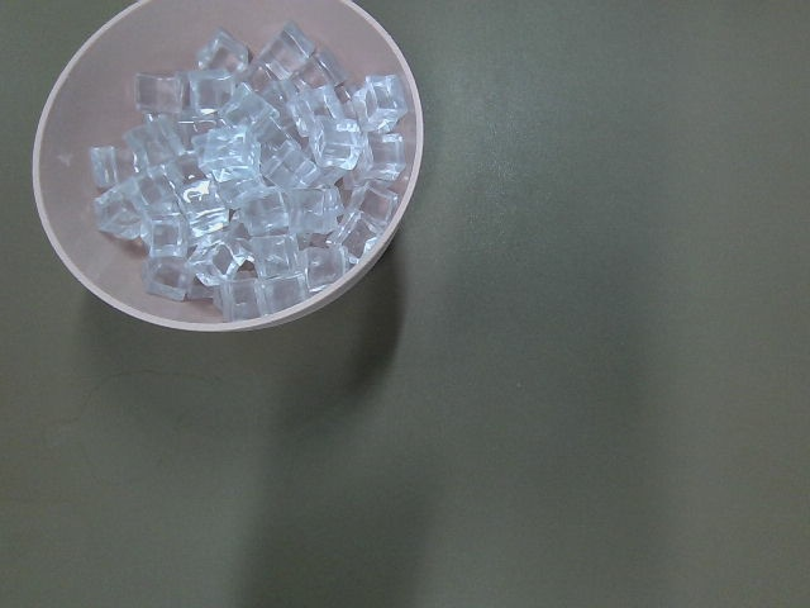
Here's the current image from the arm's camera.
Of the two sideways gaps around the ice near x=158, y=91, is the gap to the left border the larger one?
No
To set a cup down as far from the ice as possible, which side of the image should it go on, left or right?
Right
